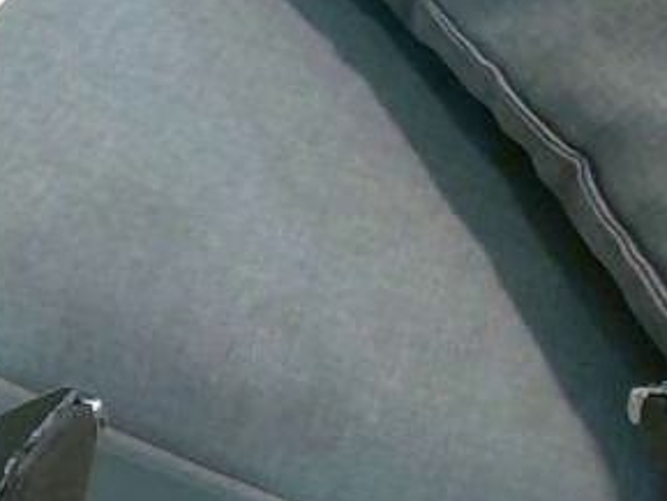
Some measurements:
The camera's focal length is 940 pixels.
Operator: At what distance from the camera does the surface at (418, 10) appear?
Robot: 385 millimetres
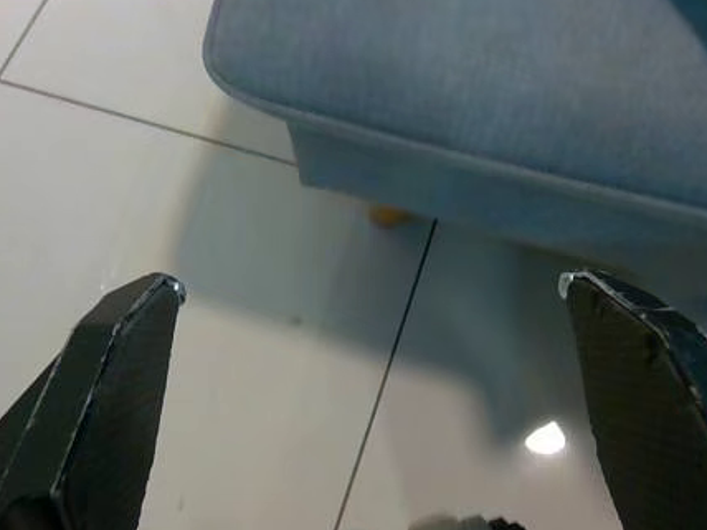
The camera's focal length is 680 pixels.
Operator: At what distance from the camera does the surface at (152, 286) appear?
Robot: 100 millimetres
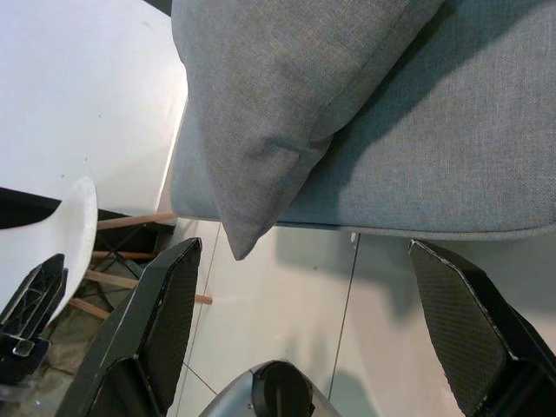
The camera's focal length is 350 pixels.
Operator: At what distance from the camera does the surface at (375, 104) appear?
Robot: 287 millimetres
